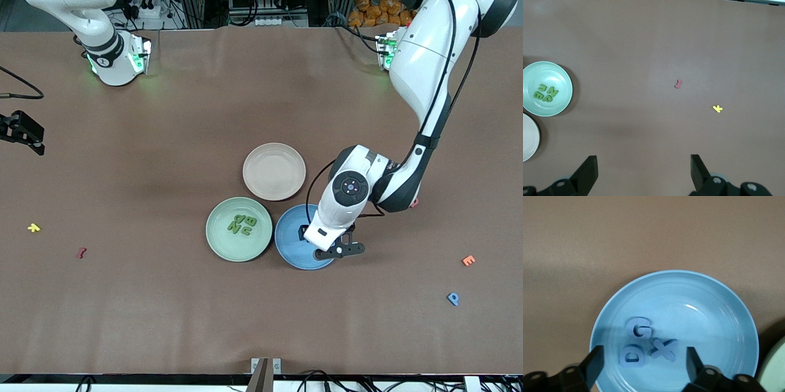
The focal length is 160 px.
What's the z-distance of the blue plate seen at (715,331) from the camera? Report lengths in centimeters. No need to be exact. Reply in plain English.
20 cm or so.

How far off is pixel (639,325) from whoever took this picture? Report lengths in centimeters. No need to be exact. Reply in plain English.
Maybe 20 cm.

If I drew a straight line from the blue plate seen at (715,331) to pixel (759,318), how long would it be? Report lengths in centimeters. No need to be exact. Reply in plain English.
I get 6 cm.

Tell me the distance from the viewpoint to pixel (571,278). Report lengths in centimeters. No need to be exact. Reply in plain English.
Its depth is about 20 cm.

Please determine how far apart pixel (703,254) and pixel (718,232) are. Report lengths in centimeters. No need to be exact. Reply in plain English.
Estimated: 3 cm.

Quick one: depth of pixel (759,318)? Report lengths in centimeters. No need to be exact. Reply in plain English.
Approximately 21 cm.

For the log: distance between pixel (639,325) and pixel (700,303)? Report lengths in centimeters. No need to be exact. Reply in plain English.
roughly 8 cm

the depth at pixel (718,232)? Report lengths in centimeters. No need to be exact. Reply in plain English.
Approximately 20 cm.

